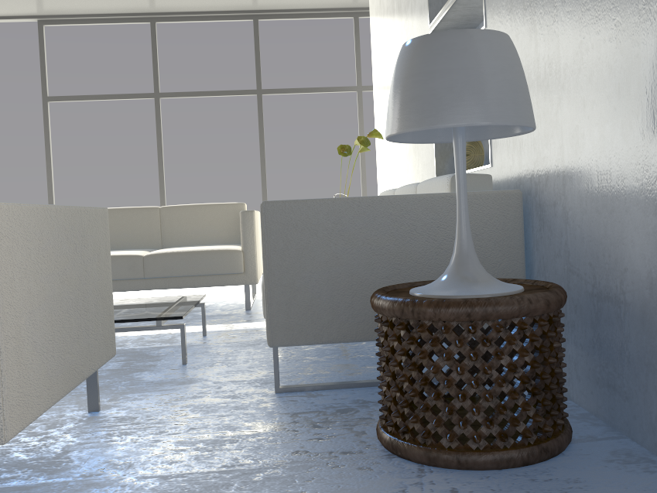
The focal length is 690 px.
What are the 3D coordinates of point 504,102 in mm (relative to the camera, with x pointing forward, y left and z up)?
(1444, -375, 306)

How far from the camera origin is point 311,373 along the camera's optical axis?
7.76ft

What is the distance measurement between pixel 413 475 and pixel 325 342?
71 cm

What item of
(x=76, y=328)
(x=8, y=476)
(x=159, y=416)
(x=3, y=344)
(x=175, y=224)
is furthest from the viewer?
(x=175, y=224)

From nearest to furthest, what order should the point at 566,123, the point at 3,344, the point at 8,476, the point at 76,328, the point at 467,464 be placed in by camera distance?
the point at 3,344 → the point at 467,464 → the point at 8,476 → the point at 76,328 → the point at 566,123

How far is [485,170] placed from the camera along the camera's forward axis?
2561mm

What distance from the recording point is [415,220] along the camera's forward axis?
2.07m

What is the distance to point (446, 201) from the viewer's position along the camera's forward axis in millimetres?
2074

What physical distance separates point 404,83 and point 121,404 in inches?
50.7

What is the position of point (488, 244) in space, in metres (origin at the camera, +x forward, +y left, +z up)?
(2.09, -0.49, 0.00)

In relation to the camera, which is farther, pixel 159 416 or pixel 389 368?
pixel 159 416

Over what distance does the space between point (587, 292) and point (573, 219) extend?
20cm

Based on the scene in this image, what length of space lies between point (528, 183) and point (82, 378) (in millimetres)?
1391

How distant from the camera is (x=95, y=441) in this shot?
174 cm

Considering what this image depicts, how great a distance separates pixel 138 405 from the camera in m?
2.06

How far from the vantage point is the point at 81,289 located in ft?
5.66

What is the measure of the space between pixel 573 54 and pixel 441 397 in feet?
3.09

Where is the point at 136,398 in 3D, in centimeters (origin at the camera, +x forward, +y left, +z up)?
(215, 59, -47)

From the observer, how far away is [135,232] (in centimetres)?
459

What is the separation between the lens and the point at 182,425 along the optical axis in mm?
1843

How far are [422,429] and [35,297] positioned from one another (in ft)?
2.79

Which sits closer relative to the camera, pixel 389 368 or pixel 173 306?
pixel 389 368

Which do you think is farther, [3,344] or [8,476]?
[8,476]
